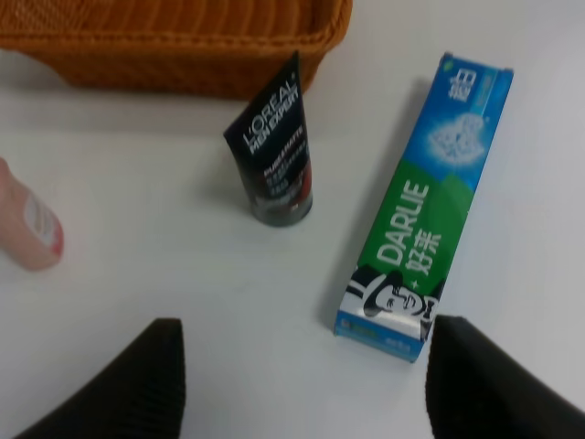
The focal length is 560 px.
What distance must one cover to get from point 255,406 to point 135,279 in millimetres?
127

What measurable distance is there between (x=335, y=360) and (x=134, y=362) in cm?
28.0

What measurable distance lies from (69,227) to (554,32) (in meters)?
0.449

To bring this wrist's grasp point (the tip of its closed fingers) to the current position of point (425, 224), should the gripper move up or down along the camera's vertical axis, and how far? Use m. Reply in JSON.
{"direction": "up", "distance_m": 0.027}

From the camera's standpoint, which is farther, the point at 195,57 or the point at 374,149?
the point at 374,149

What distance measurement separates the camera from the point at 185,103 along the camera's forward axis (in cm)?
48.9

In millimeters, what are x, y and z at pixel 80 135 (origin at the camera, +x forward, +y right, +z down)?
(476, -182, -71)

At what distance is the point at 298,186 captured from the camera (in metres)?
0.385

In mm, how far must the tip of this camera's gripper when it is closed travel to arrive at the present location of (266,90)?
231

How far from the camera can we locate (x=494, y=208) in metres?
0.414

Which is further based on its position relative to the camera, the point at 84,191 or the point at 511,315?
the point at 84,191

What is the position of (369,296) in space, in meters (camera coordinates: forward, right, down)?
(0.340, 0.045, 0.047)

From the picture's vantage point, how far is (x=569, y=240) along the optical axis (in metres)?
0.397

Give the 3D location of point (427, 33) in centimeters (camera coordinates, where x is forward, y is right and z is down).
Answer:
(51.7, 12.1, -17.2)

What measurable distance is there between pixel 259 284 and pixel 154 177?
130 mm

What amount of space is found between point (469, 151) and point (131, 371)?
0.342 m

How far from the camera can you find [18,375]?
0.371 meters

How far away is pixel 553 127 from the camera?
45.1 centimetres

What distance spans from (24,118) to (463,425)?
1.604 feet

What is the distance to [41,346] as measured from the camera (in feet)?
1.249

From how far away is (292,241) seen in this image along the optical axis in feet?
1.345

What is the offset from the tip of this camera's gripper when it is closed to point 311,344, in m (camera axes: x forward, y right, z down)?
(0.250, 0.008, 0.053)

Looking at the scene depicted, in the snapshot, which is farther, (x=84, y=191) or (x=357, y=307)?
(x=84, y=191)

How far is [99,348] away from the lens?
37.7 cm

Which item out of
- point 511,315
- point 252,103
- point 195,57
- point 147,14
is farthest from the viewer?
point 147,14

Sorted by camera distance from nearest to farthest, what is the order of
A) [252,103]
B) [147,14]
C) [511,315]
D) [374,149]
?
[252,103]
[511,315]
[374,149]
[147,14]

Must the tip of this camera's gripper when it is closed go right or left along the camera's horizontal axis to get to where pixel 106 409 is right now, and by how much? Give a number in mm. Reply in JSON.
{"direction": "left", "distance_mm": 30}
